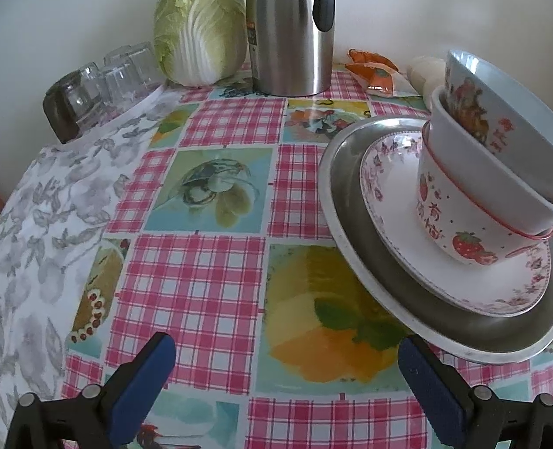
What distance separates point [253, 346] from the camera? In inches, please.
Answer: It's roughly 6.7 in from the lens.
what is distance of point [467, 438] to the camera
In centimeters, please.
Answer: 3.7 cm, roughly.
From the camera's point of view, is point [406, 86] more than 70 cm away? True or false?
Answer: False
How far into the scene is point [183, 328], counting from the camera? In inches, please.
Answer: Roughly 7.1 in.
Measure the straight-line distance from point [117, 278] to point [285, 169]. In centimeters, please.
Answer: Close to 19.4 cm.
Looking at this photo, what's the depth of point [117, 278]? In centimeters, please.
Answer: Estimated at 20.8 cm.
